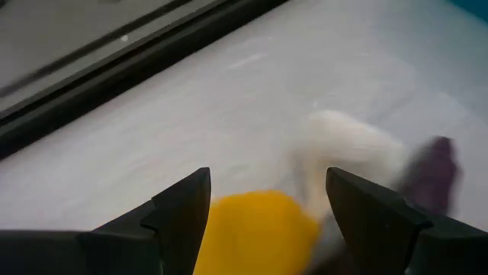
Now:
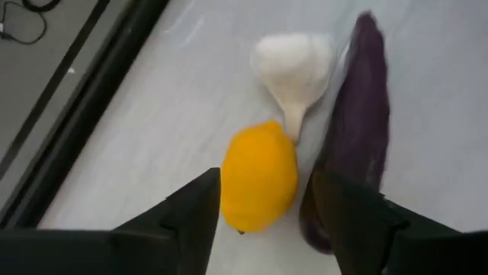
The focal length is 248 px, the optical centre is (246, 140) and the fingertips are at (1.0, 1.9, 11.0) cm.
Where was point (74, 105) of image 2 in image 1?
[92, 73]
